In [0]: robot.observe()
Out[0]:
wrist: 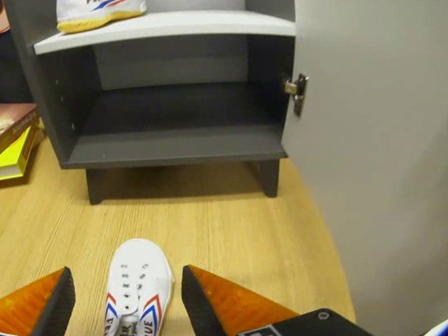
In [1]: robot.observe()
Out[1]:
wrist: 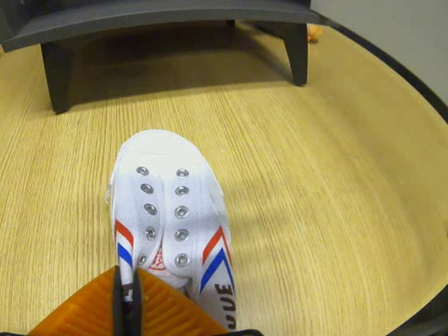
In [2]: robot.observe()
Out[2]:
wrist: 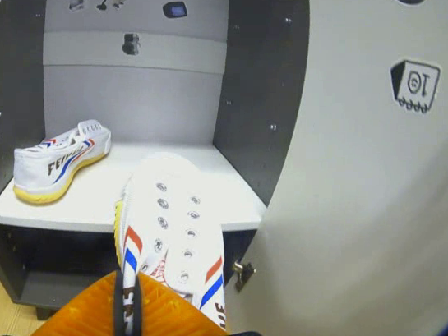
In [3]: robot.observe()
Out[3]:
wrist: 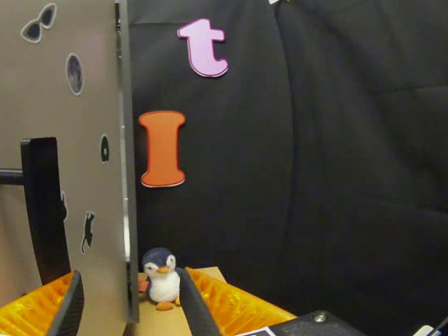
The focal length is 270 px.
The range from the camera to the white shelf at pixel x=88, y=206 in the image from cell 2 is 28.1 centimetres.
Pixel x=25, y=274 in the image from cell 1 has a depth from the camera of 16.3 centimetres.
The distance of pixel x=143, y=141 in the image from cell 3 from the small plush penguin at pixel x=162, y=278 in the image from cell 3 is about 60.0 centimetres.
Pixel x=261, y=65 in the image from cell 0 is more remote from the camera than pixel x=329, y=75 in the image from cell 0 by 23.4 centimetres.
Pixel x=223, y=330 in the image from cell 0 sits 8.8 centimetres from the camera.
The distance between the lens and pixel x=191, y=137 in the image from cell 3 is 105.5 centimetres.
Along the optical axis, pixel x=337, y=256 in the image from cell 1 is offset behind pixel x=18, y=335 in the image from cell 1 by 16.6 centimetres.
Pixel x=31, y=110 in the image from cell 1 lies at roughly 27.7 centimetres from the camera.
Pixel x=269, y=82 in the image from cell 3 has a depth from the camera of 109.2 centimetres.
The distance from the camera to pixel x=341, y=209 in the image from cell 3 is 99.7 centimetres.
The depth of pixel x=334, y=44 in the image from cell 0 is 23.1 centimetres.
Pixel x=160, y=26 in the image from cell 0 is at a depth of 26.0 centimetres.
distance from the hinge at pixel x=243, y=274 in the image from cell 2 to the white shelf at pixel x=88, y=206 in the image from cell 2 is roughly 24.5 centimetres
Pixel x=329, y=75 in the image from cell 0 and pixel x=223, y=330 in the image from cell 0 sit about 27.1 centimetres from each other.
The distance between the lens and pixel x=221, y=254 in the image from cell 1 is 15.2 centimetres.
